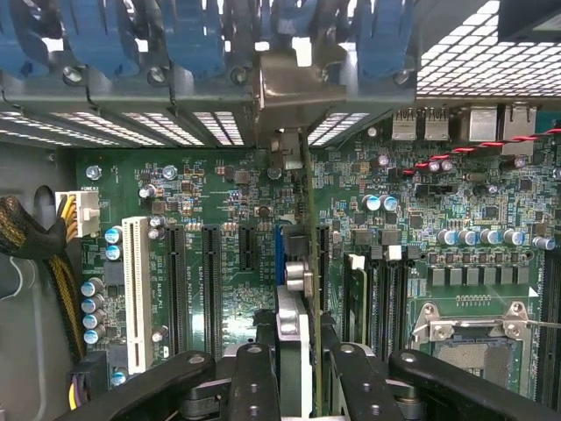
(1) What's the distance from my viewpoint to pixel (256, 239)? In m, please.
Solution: Roughly 0.197 m
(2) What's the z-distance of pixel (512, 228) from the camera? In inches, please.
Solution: Roughly 8.1 in
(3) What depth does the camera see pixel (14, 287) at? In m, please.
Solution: Roughly 0.149 m
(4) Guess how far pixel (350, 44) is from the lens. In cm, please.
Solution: Roughly 8.4 cm
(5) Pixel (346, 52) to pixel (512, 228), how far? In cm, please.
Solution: Roughly 17.9 cm
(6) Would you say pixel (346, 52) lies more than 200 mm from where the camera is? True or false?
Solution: False
